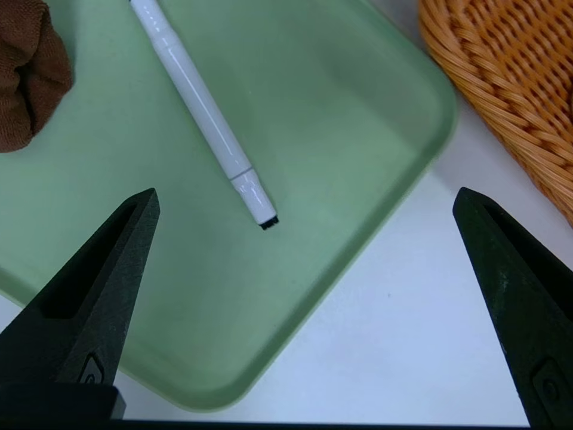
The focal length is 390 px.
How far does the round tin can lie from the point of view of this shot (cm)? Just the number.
not visible
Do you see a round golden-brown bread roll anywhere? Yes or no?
no
